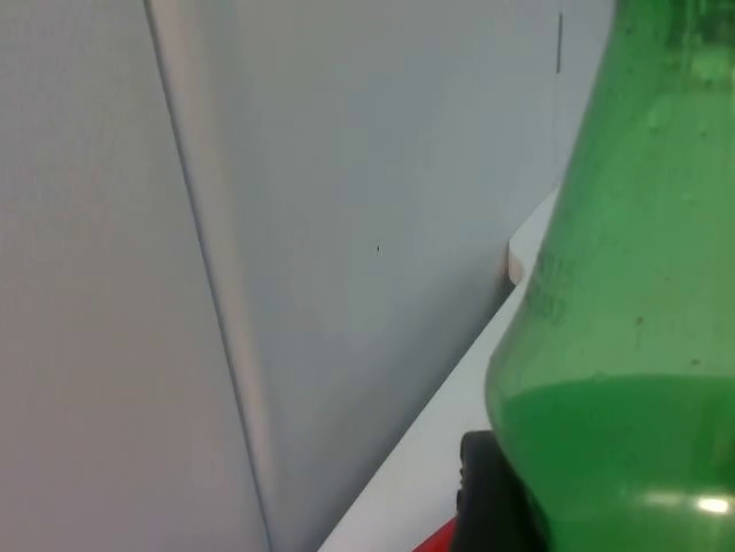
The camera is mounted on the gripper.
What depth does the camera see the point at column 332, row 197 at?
29.8 cm
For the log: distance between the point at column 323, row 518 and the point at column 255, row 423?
8.6 cm
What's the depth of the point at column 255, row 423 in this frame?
28.2 cm
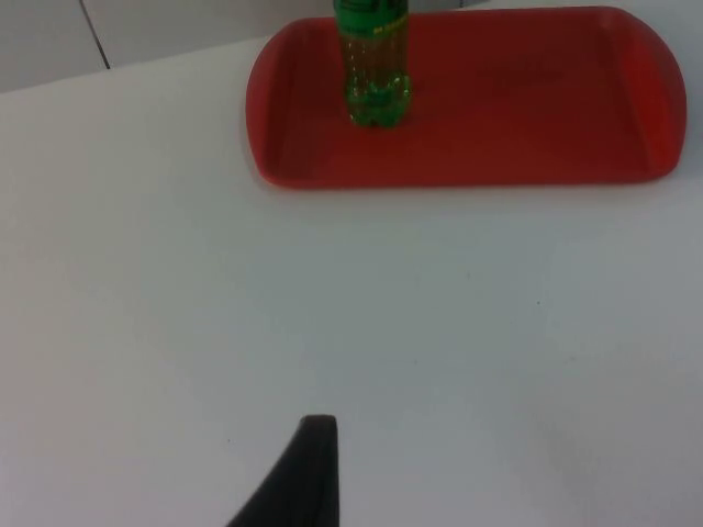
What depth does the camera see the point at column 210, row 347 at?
48.0 cm
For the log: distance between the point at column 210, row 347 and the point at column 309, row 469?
39.8 cm
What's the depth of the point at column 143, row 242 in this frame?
55.1 cm
